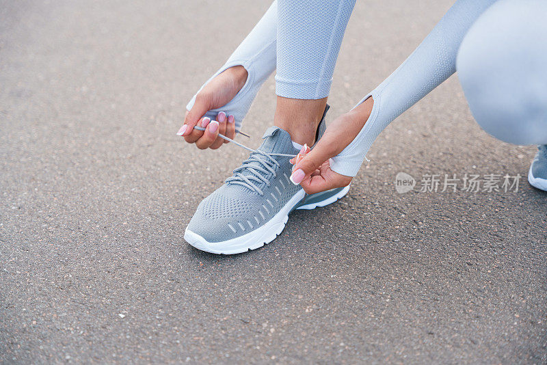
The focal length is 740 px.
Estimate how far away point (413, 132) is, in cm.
131.1
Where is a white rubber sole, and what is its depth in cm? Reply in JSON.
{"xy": [259, 232], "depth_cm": 101.8}
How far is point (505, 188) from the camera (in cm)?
113.9
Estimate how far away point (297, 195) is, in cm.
106.8
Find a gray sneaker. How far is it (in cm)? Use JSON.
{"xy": [255, 201], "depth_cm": 102.7}
